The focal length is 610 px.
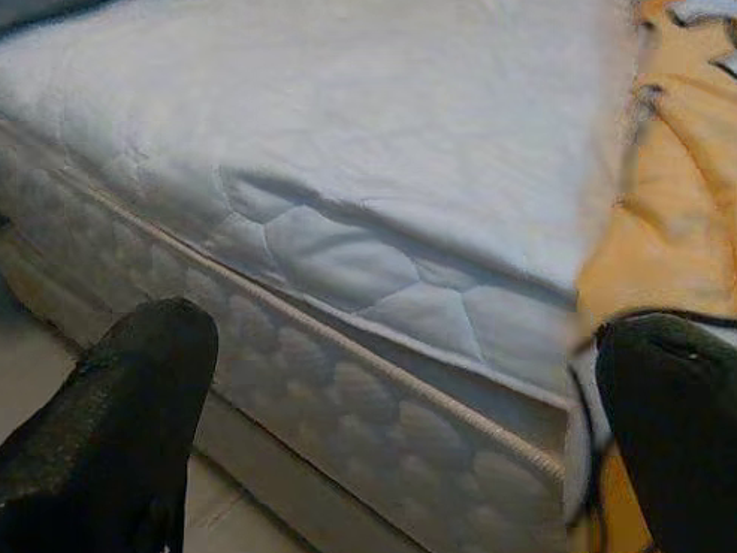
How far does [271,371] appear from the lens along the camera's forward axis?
58.8 centimetres

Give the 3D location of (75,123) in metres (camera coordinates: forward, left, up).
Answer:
(0.682, 0.331, 0.172)

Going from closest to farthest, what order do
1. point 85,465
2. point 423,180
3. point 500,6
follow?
point 85,465
point 423,180
point 500,6

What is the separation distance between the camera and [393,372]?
460 millimetres

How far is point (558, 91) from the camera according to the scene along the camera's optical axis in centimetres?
55.9

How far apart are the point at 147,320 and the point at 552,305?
326mm

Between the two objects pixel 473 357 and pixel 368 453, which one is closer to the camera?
pixel 473 357

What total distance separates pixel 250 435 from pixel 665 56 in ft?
1.934

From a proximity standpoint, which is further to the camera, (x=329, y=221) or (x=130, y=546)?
(x=329, y=221)

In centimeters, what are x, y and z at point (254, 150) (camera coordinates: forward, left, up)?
(54.6, 10.2, 11.2)

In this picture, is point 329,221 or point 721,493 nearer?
point 721,493

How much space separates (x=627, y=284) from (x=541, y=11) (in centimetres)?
50.5

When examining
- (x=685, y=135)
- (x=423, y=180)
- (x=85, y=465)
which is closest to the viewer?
(x=85, y=465)

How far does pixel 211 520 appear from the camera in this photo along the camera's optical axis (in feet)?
2.950

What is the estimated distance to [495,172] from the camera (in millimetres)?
468

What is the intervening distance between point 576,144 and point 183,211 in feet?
1.136

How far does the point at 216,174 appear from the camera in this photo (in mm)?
541

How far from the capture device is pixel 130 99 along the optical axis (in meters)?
0.672

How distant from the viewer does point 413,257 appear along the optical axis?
0.431 m

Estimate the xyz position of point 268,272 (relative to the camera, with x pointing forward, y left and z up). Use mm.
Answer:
(522, 87, 2)

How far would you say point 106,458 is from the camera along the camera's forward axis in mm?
62

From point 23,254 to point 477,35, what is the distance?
830mm

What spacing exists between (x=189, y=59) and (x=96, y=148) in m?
0.175
